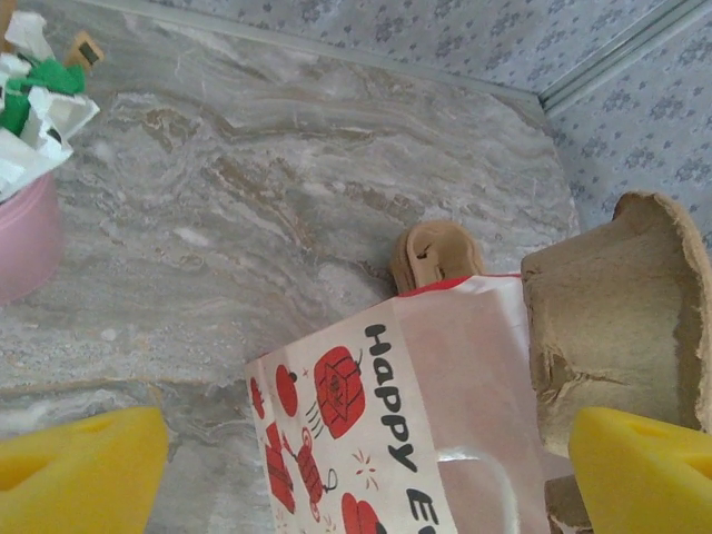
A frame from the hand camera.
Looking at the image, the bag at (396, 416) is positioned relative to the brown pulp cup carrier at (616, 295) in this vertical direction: down.
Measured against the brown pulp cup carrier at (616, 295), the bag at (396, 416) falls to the left in the image.
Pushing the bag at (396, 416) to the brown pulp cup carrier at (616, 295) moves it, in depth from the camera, closer
